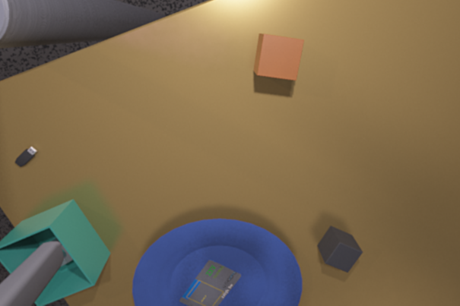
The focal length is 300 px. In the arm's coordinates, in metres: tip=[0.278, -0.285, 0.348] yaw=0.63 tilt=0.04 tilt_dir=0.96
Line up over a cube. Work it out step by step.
Cube: pixel (277, 56)
Where the gripper would land: (234, 80)
Offset right in the image ≈ 0.043 m
Offset up in the image ≈ 0.032 m
Image right, in the arm's axes = (cos(yaw), sin(yaw)) = (cos(0.63), sin(0.63)) = (0.808, 0.589)
Image up, in the arm's axes = (-sin(yaw), cos(yaw)) = (-0.589, 0.808)
Move = offset right × image right + offset up × image up = 0.043 × (0.808, 0.589) + 0.032 × (-0.589, 0.808) = (0.016, 0.051) m
New position = tip + move = (0.278, -0.285) + (0.016, 0.051) = (0.294, -0.234) m
Length of the move = √(0.016² + 0.051²) = 0.053 m
Lined up before the move (within 0.02 m)? 0.053 ≥ 0.02, so no
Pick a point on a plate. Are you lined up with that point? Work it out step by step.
Plate: pixel (226, 248)
Where the gripper would land: (234, 80)
Offset right in the image ≈ -0.007 m
Offset up in the image ≈ -0.232 m
Image right, in the arm's axes = (cos(yaw), sin(yaw)) = (cos(0.63), sin(0.63)) = (0.808, 0.589)
Image up, in the arm's axes = (-sin(yaw), cos(yaw)) = (-0.589, 0.808)
Move = offset right × image right + offset up × image up = -0.007 × (0.808, 0.589) + (-0.232) × (-0.589, 0.808) = (0.131, -0.192) m
New position = tip + move = (0.278, -0.285) + (0.131, -0.192) = (0.409, -0.477) m
Length of the move = √(0.131² + (-0.192)²) = 0.232 m
Lined up (within 0.02 m)? 0.232 ≥ 0.02, so no
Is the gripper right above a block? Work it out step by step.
Block: pixel (339, 249)
Where the gripper would land: (234, 80)
Offset right in the image ≈ 0.137 m
Offset up in the image ≈ -0.210 m
Image right, in the arm's axes = (cos(yaw), sin(yaw)) = (cos(0.63), sin(0.63)) = (0.808, 0.589)
Image up, in the arm's axes = (-sin(yaw), cos(yaw)) = (-0.589, 0.808)
Move = offset right × image right + offset up × image up = 0.137 × (0.808, 0.589) + (-0.210) × (-0.589, 0.808) = (0.234, -0.089) m
New position = tip + move = (0.278, -0.285) + (0.234, -0.089) = (0.512, -0.374) m
Length of the move = √(0.234² + (-0.089)²) = 0.250 m
Lined up (within 0.02 m)? 0.250 ≥ 0.02, so no
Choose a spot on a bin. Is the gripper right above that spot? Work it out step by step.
Bin: pixel (71, 238)
Where the gripper would land: (234, 80)
Offset right in the image ≈ -0.193 m
Offset up in the image ≈ -0.183 m
Image right, in the arm's axes = (cos(yaw), sin(yaw)) = (cos(0.63), sin(0.63)) = (0.808, 0.589)
Image up, in the arm's axes = (-sin(yaw), cos(yaw)) = (-0.589, 0.808)
Move = offset right × image right + offset up × image up = -0.193 × (0.808, 0.589) + (-0.183) × (-0.589, 0.808) = (-0.048, -0.262) m
New position = tip + move = (0.278, -0.285) + (-0.048, -0.262) = (0.230, -0.547) m
Length of the move = √((-0.048)² + (-0.262)²) = 0.266 m
Lined up (within 0.02 m)? 0.266 ≥ 0.02, so no
